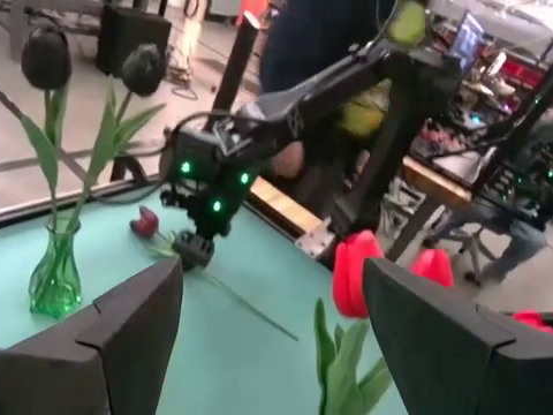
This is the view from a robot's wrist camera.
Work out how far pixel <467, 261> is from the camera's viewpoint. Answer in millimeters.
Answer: 3130 millimeters
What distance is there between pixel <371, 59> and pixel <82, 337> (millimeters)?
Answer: 488 millimeters
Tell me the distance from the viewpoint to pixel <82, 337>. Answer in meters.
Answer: 0.058 meters
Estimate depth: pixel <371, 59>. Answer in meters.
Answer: 0.475 meters
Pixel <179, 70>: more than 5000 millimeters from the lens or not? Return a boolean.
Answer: false
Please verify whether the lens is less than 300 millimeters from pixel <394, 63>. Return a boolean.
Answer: false
